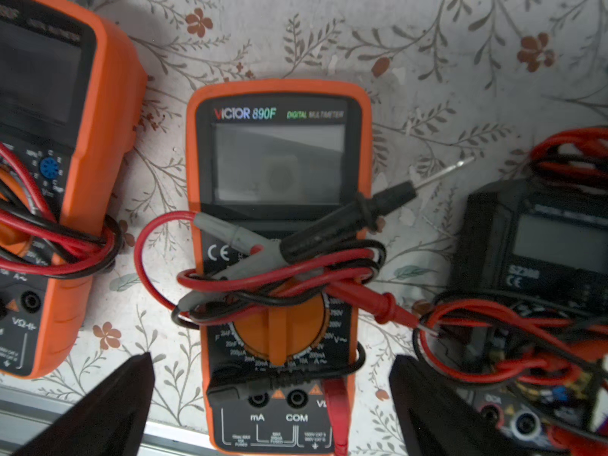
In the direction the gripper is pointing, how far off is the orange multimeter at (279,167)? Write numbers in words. sixty millimetres
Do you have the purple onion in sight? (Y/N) N
